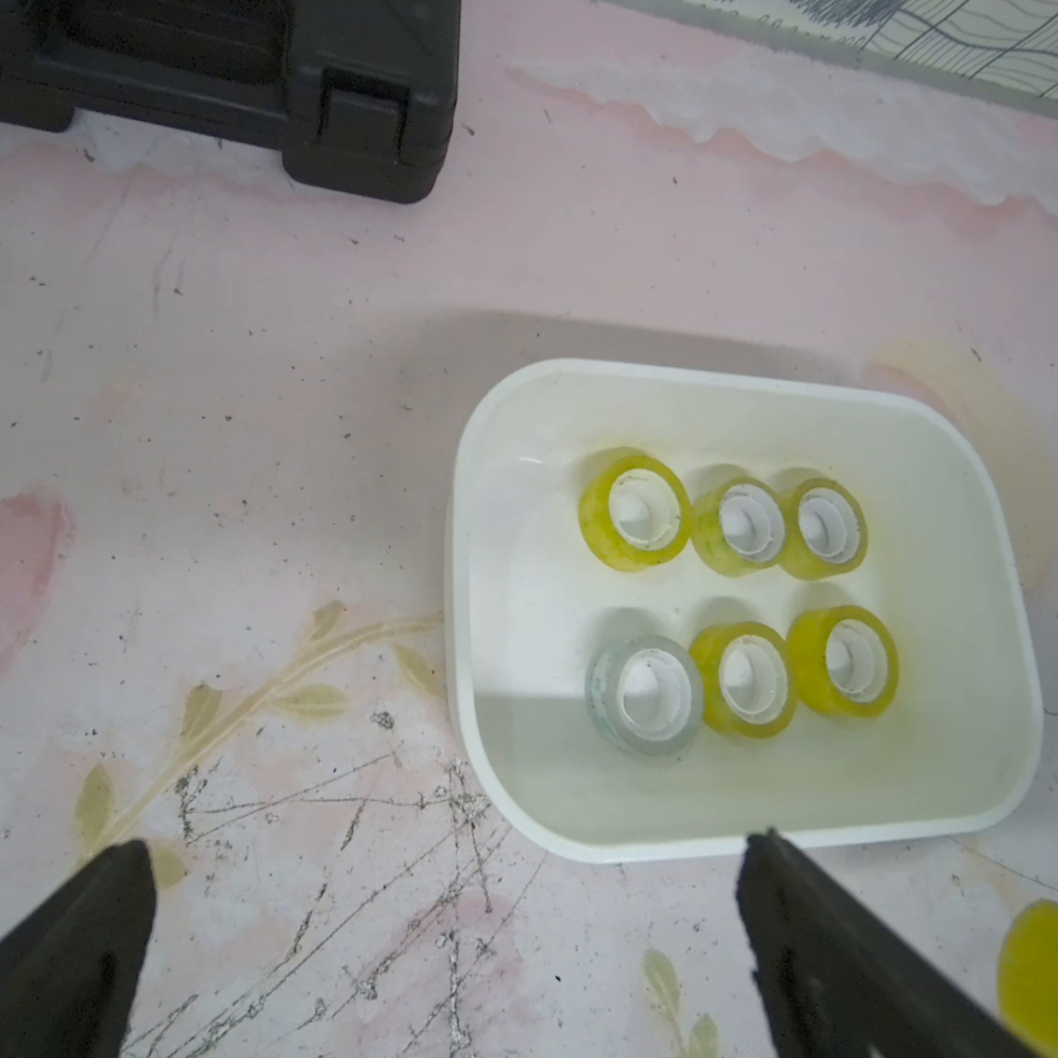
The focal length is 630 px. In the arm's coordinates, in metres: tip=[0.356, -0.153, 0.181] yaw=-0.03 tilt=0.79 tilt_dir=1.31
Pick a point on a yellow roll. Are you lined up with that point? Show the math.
Yellow roll: pixel (839, 641)
Spot straight below the gripper: (355, 786)
Error right in the image: about 0.235 m
Error up in the image: about 0.058 m
Image right, in the arm's axes = (cos(yaw), sin(yaw)) = (cos(-0.03), sin(-0.03)) = (1.000, -0.030)
Image up, in the arm's axes = (-sin(yaw), cos(yaw)) = (0.030, 1.000)
Move = error right * image right + error up * image up = 0.235 * (1.000, -0.030) + 0.058 * (0.030, 1.000) = (0.237, 0.051) m
New position = tip + move = (0.356, -0.153) + (0.237, 0.051) = (0.593, -0.102) m
Length of the move = sqrt(0.237^2 + 0.051^2) = 0.242 m
Lined up (within 0.02 m)? 0.242 >= 0.02, so no
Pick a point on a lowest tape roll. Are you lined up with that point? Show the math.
Lowest tape roll: pixel (646, 691)
Spot straight below the gripper: (355, 786)
Error right in the image: about 0.127 m
Error up in the image: about 0.035 m
Image right, in the arm's axes = (cos(yaw), sin(yaw)) = (cos(-0.03), sin(-0.03)) = (1.000, -0.030)
Image up, in the arm's axes = (-sin(yaw), cos(yaw)) = (0.030, 1.000)
Move = error right * image right + error up * image up = 0.127 * (1.000, -0.030) + 0.035 * (0.030, 1.000) = (0.128, 0.031) m
New position = tip + move = (0.356, -0.153) + (0.128, 0.031) = (0.484, -0.122) m
Length of the move = sqrt(0.128^2 + 0.031^2) = 0.132 m
Lined up (within 0.02 m)? 0.132 >= 0.02, so no
